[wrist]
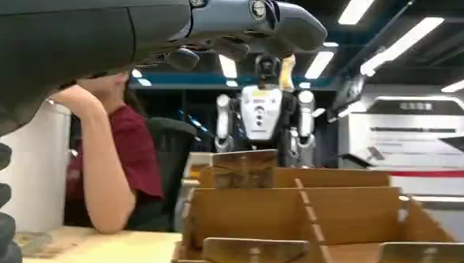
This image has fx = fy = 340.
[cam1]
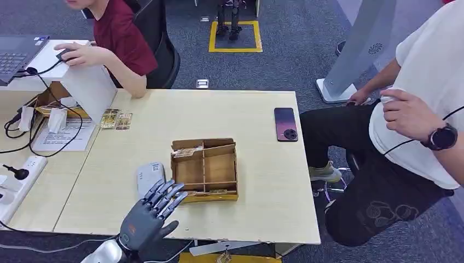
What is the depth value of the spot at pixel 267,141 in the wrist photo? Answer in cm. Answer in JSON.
{"value_cm": 222.8}
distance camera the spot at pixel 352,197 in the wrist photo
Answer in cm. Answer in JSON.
{"value_cm": 30.8}
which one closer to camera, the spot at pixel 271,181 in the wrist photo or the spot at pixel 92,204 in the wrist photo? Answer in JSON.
{"value": "spot at pixel 271,181 in the wrist photo"}
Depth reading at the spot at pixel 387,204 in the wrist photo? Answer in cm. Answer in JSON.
{"value_cm": 31.1}
